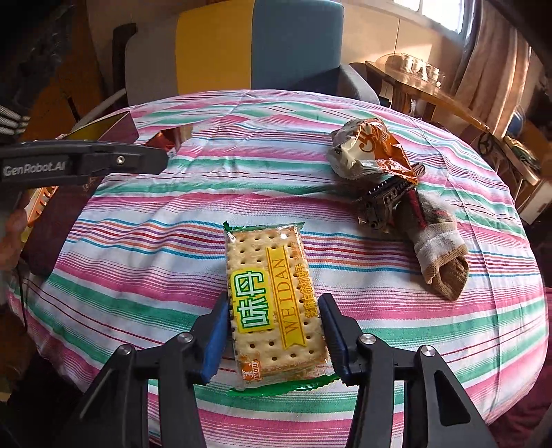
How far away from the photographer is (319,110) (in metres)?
0.299

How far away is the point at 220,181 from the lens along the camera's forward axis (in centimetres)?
20.7

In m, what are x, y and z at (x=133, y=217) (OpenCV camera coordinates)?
(-0.144, -0.025, 0.180)

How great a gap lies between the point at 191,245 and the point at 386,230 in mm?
167

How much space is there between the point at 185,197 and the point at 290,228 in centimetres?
11.9

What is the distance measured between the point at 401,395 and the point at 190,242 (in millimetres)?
197

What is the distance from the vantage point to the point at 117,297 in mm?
132

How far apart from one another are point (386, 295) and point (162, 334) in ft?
0.532

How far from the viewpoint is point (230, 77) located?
0.716 metres

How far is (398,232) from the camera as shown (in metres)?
0.170

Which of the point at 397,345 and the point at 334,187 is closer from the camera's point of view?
the point at 397,345

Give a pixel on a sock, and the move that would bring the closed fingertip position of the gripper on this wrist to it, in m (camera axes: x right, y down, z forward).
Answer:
[438, 255], offset (0.126, -0.026, 0.000)

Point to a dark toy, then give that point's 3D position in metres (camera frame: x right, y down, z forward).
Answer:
[386, 200], at (0.080, -0.030, 0.136)

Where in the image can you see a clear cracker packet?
[272, 299]

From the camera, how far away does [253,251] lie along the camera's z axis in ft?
0.404

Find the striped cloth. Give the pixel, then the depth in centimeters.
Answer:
(172,241), 16.2 centimeters

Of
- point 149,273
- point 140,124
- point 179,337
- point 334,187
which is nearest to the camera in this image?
point 179,337

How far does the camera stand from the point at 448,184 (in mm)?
217

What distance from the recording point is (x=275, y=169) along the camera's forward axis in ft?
0.712

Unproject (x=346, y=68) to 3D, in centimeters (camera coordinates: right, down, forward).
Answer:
(28.7, -69.8, 60.3)

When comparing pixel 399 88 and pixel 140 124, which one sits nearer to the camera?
pixel 140 124
